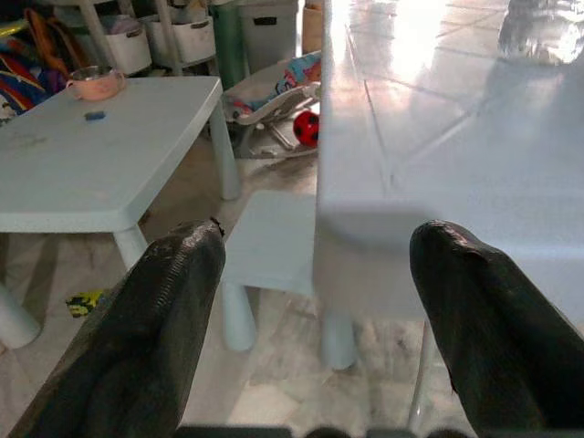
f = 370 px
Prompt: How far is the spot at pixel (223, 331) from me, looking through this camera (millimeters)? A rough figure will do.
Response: Around 901 mm

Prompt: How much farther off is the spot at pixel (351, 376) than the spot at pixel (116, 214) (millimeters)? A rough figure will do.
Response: Around 219 mm

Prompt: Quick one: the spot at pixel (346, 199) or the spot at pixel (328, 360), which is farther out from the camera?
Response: The spot at pixel (328, 360)

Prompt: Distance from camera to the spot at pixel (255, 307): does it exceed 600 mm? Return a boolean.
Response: True

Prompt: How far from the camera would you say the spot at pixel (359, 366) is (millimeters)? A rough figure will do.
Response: Around 834 mm

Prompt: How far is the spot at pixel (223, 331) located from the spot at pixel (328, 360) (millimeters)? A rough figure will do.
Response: Around 266 mm

